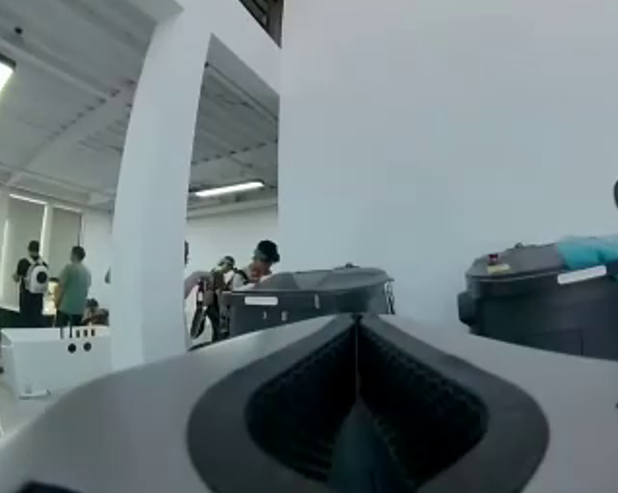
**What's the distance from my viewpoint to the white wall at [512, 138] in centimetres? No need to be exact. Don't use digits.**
one hundred thirty-three centimetres

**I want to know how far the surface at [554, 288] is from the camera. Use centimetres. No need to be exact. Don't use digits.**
fifty-nine centimetres

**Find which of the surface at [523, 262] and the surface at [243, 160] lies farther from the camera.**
the surface at [243, 160]

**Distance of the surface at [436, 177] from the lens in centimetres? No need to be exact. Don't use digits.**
one hundred fifty-three centimetres

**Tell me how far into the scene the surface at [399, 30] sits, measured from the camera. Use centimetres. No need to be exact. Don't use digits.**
one hundred sixty-three centimetres

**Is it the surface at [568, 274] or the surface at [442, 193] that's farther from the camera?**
the surface at [442, 193]

